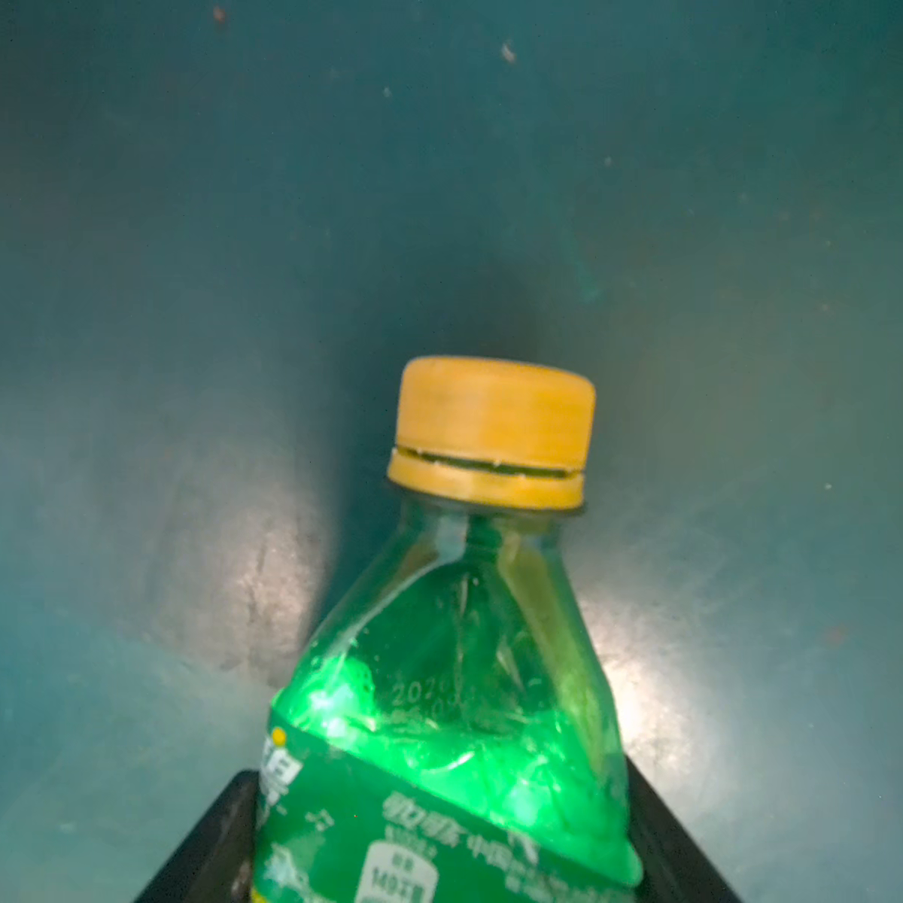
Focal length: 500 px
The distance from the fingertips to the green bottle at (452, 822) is 3 centimetres.
